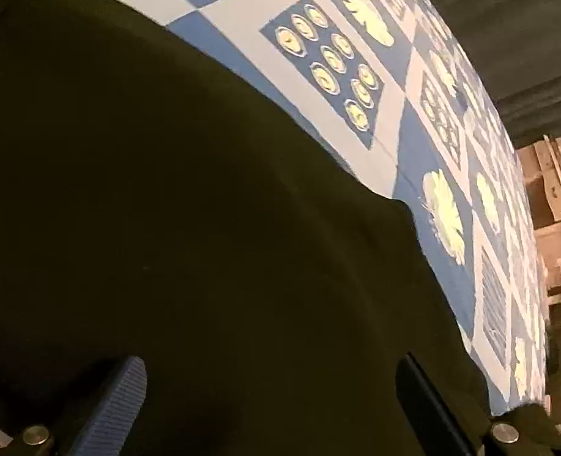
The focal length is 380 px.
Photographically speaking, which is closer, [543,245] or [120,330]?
[120,330]

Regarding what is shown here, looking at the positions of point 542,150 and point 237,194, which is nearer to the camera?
point 237,194

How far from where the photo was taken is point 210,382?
0.129m

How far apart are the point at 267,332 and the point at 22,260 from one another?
0.324 ft

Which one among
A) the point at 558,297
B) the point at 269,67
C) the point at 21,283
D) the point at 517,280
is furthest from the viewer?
the point at 558,297

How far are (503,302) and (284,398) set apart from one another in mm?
591

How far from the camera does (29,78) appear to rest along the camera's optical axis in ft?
0.356

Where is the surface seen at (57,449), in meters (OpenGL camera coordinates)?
(-0.047, -0.046, -0.058)

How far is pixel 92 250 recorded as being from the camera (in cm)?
11.6

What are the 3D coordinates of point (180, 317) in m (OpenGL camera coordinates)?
(-0.036, -0.032, -0.130)

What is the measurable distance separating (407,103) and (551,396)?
1912 mm

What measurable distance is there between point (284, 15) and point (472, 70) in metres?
1.396

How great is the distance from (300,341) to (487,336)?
42.5 cm

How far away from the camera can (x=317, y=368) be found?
16.0cm

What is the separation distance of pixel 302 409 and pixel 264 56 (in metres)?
0.240

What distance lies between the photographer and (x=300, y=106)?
0.898 feet

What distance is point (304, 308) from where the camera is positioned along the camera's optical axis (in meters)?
0.165

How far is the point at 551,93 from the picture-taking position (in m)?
2.400

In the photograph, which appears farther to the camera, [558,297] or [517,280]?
[558,297]

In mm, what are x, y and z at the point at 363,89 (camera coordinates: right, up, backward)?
(89, 150, -376)

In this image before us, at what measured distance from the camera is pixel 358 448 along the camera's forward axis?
0.162 meters

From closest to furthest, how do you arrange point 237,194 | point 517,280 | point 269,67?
point 237,194 < point 269,67 < point 517,280

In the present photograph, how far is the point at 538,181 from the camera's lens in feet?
7.952
